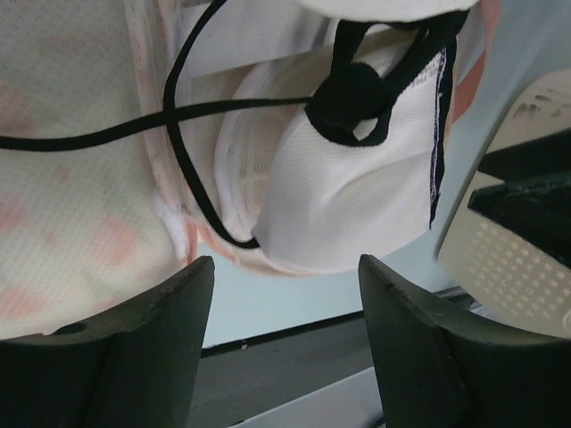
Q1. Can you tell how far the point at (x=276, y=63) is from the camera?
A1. around 0.14 m

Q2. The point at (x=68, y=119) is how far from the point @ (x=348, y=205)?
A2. around 0.12 m

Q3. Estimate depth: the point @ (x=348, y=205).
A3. around 0.17 m

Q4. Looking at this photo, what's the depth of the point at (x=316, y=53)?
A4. around 0.15 m

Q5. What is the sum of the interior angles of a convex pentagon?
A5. The interior angles of a convex pentagon sum to 540 degrees.

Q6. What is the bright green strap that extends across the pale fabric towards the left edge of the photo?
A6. The strap extending towards the left edge is black, not bright green.

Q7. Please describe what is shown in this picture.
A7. The picture shows a close view of pale, cream-coloured fabric items with black straps or cords lying on a light surface, with dark gripper fingers at the bottom edge.

